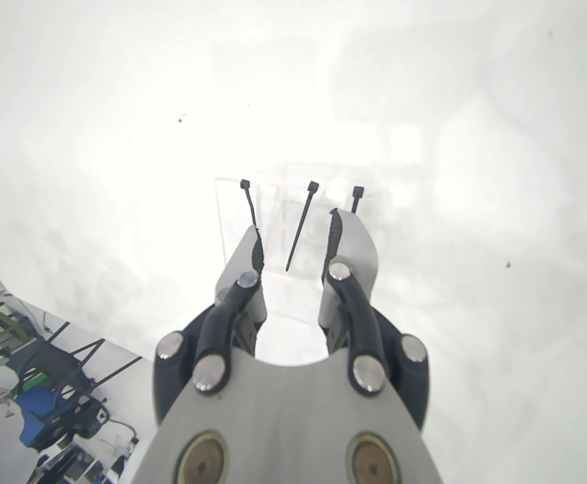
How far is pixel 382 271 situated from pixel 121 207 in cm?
26.5

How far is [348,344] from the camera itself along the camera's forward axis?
66mm

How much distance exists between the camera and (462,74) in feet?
0.329

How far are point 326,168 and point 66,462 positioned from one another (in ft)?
17.552

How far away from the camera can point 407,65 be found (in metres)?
0.105

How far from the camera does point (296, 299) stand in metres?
0.187

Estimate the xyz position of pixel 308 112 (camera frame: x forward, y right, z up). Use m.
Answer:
(0.127, 0.007, 0.073)

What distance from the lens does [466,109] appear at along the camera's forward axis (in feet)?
0.345

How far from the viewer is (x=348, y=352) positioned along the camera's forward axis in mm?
63

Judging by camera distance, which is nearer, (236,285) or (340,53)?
(236,285)

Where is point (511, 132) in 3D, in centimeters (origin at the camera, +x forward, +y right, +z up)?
(10.3, 10.6, 4.9)

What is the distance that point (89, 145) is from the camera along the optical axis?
0.649ft

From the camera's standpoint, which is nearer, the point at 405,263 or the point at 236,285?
the point at 236,285

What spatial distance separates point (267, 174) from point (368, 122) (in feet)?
0.240

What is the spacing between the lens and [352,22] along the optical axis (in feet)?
0.343

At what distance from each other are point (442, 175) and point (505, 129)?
31 mm

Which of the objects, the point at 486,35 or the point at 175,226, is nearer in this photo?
the point at 486,35
